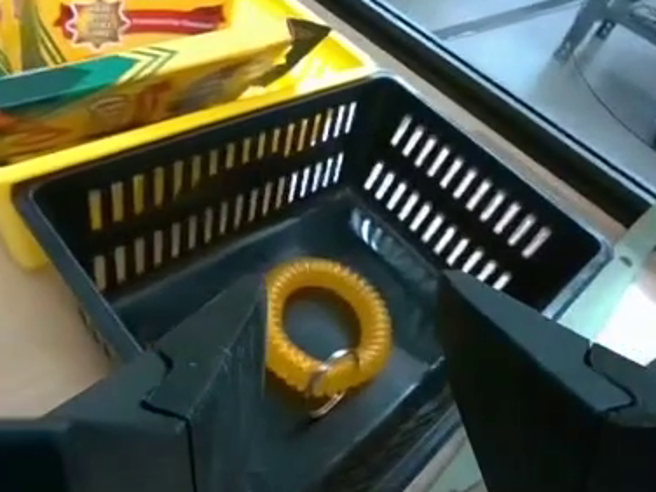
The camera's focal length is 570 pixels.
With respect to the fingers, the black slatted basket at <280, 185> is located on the left.
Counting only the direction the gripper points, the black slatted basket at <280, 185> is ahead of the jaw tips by 11.0cm.
